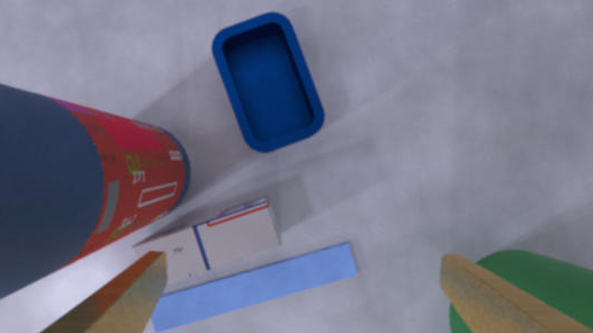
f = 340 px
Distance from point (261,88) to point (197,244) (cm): 10.1
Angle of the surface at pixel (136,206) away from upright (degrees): 0
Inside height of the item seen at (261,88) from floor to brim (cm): 2.0
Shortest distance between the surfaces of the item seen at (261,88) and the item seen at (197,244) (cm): 2.7
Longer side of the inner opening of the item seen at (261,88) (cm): 6.4
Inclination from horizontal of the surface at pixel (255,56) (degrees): 0
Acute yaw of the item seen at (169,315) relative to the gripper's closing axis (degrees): 17
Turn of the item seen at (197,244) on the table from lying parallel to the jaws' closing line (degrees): 19
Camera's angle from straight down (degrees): 4
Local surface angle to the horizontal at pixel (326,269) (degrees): 0
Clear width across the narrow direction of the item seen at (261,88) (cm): 3.7
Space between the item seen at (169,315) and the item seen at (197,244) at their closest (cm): 1.3
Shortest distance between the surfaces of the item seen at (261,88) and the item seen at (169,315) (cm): 6.9
